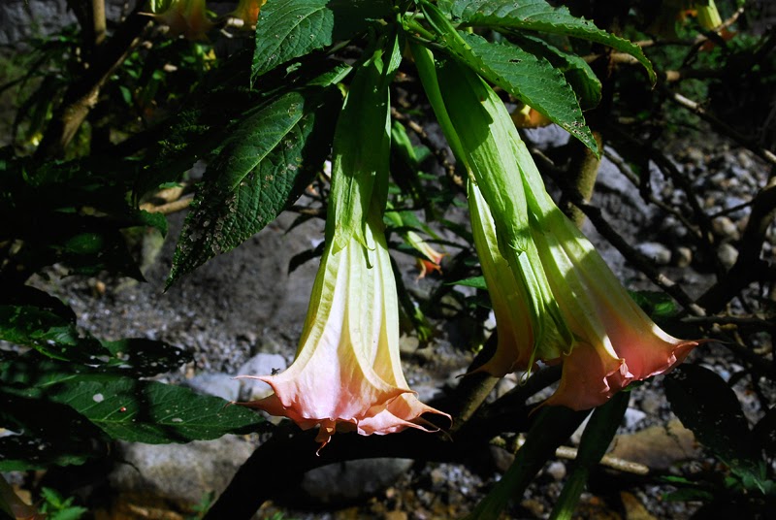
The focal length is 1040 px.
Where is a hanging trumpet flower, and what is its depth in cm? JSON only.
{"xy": [352, 292], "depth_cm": 66.9}
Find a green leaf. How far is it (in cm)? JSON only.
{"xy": [152, 410], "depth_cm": 88.8}
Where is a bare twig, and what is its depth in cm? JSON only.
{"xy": [626, 246], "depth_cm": 87.5}
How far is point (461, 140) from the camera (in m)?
0.683
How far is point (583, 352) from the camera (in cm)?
66.3
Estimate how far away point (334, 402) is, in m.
0.633
